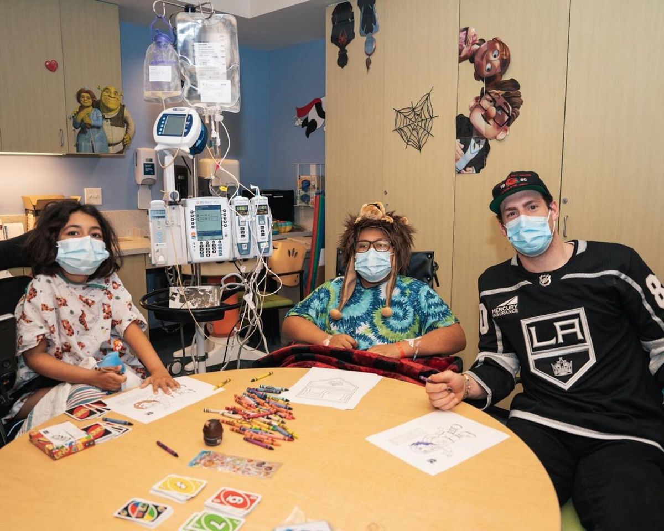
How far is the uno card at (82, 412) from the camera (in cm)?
141.6
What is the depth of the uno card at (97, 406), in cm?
147.1
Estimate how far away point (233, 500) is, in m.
1.02
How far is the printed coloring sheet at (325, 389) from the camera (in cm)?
161.1
